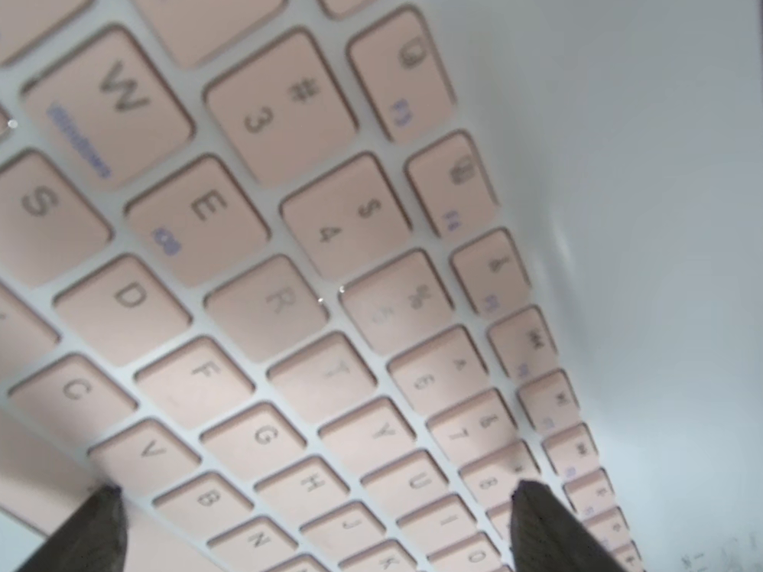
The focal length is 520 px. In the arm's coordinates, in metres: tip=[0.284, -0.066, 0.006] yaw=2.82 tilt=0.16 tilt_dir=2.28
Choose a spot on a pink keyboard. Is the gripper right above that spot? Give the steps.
Pink keyboard: at (144, 251)
Going straight down, the gripper lands at: (315, 498)
Error right in the picture: about -0.021 m
Error up in the picture: about 0.054 m
Picture right, in the arm's axes = (cos(yaw), sin(yaw)) = (cos(2.82), sin(2.82)) = (-0.949, 0.316)
Picture up, in the arm's axes = (-sin(yaw), cos(yaw)) = (-0.316, -0.949)
Move = error right * picture right + error up * picture up = -0.021 * (-0.949, 0.316) + 0.054 * (-0.316, -0.949) = (0.003, -0.058) m
Target = tip + move = (0.284, -0.066) + (0.003, -0.058) = (0.287, -0.124) m
Length of the move = sqrt(0.003^2 + (-0.058)^2) = 0.058 m
Lined up (within 0.02 m)? 0.058 >= 0.02, so no
